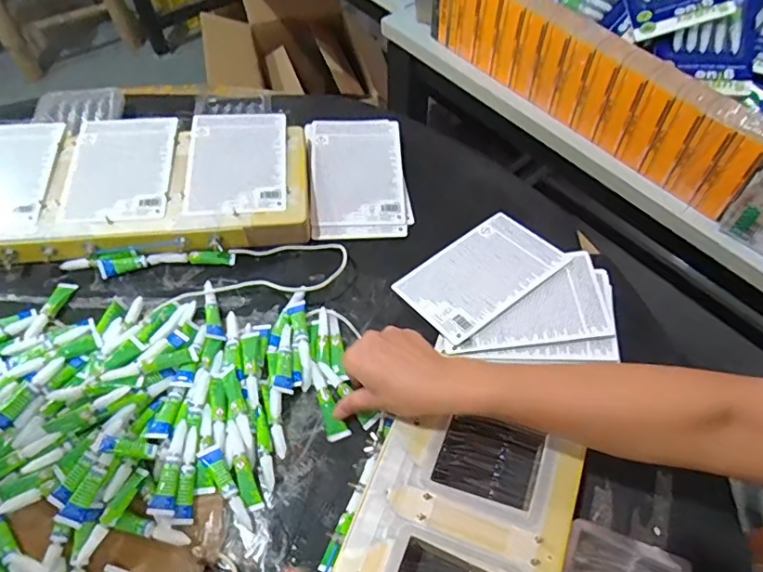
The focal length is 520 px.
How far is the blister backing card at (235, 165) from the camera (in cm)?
63.2
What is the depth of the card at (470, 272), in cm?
58.2
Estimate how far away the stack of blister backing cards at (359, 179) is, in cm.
66.3
